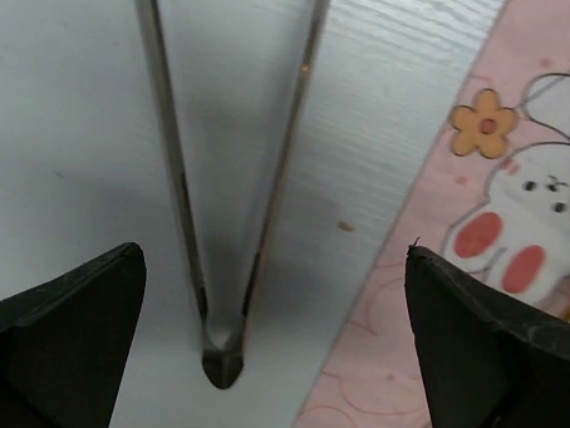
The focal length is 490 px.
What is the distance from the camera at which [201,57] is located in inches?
6.98

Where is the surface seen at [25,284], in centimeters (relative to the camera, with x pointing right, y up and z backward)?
(-11.1, -3.0, -21.3)

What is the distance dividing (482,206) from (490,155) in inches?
0.84

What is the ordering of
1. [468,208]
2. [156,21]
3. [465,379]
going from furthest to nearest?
[468,208] > [156,21] > [465,379]

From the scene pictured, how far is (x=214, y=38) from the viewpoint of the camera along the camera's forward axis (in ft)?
0.573

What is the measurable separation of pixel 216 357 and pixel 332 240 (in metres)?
0.073

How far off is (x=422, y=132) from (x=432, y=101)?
0.040 ft

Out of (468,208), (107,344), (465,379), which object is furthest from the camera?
(468,208)

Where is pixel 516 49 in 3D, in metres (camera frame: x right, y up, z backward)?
(0.084, 0.059, -0.175)

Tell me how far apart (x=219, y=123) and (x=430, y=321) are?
0.352ft

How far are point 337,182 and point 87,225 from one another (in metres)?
0.103

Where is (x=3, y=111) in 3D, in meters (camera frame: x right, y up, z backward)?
(-0.107, 0.039, -0.186)

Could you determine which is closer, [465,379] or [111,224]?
[465,379]

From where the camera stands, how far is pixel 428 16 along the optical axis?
17.1 cm

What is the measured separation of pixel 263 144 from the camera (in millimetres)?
189

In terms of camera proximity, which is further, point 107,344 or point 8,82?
point 8,82

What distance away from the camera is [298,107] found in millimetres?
183

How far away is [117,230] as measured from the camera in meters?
0.203

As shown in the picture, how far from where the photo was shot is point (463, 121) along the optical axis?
0.604 ft

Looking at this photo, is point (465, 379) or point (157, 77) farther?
point (157, 77)

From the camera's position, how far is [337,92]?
181 millimetres

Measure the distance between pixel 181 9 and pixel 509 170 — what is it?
137mm

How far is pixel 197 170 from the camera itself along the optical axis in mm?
193
